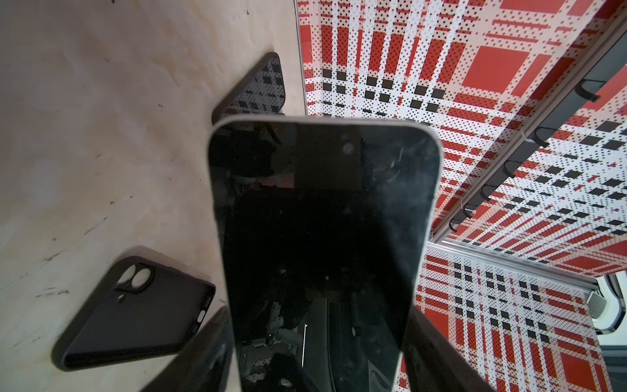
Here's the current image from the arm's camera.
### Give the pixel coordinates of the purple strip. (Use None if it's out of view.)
None

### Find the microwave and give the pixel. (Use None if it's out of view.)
None

### the depth at the spot at pixel column 527, row 52? Measure in centimeters. A rough figure will do. Don't use digits.
thirty-four centimetres

